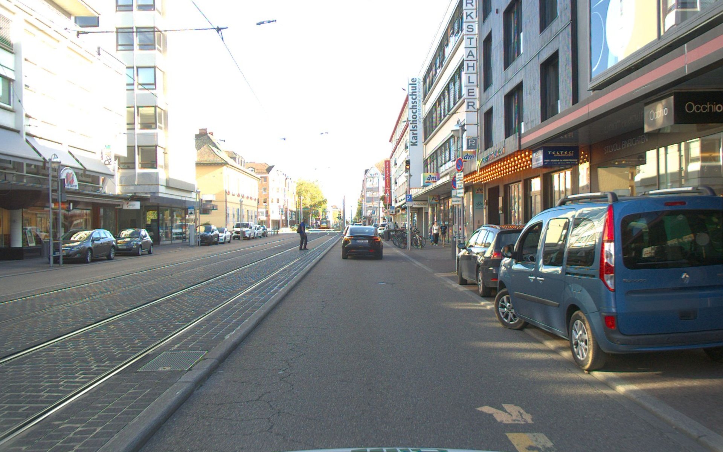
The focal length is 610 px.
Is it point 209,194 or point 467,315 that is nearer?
point 467,315

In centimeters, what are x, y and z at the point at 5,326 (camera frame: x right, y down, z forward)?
(-548, 149, 921)

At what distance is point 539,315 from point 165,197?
142ft

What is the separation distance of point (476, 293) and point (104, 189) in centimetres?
3718

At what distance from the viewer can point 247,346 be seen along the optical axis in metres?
7.64

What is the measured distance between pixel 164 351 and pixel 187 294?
6.29 meters

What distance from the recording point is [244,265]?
2241 centimetres

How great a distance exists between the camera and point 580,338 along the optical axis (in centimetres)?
672

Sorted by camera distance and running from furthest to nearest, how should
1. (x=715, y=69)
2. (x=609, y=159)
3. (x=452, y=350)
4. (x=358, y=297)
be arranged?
1. (x=609, y=159)
2. (x=358, y=297)
3. (x=715, y=69)
4. (x=452, y=350)

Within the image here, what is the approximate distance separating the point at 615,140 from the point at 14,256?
28.1 meters

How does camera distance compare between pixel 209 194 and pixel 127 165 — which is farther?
pixel 209 194

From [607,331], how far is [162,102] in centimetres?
5197

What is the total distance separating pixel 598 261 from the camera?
6.29 metres

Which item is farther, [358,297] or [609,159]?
[609,159]

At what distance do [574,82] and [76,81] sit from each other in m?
30.8

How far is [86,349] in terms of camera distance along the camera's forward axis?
7381mm

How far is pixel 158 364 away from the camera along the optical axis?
634 cm

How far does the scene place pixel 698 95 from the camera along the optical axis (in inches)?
388

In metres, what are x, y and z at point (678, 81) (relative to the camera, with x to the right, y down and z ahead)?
(4.81, -2.08, 9.41)

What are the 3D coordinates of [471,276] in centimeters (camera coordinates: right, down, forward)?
(245, 122, 1429)

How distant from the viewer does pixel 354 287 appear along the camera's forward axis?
14852mm

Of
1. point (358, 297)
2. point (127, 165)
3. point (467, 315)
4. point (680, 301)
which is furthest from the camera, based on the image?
point (127, 165)

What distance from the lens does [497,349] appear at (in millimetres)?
7586
